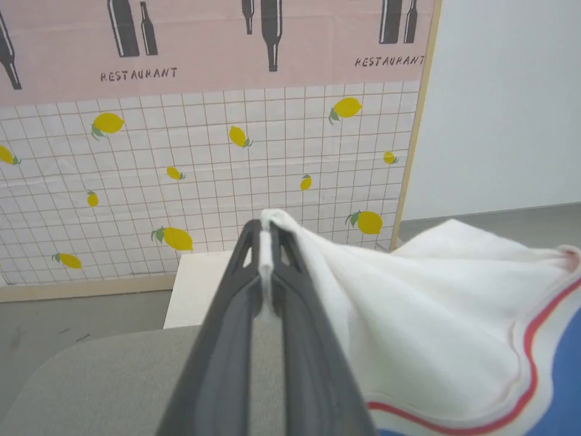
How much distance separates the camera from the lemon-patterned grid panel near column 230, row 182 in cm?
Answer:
72.9
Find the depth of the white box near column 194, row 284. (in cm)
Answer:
71.8
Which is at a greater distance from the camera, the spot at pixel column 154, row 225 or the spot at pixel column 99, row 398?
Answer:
spot at pixel column 154, row 225
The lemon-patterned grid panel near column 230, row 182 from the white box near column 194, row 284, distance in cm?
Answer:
27.0
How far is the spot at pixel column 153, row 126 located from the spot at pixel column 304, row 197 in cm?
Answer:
40.3
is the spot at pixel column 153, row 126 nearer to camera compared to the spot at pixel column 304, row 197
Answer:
Yep
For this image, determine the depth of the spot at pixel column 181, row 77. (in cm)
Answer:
58.6
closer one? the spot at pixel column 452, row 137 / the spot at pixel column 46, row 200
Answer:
spot at pixel column 46, row 200
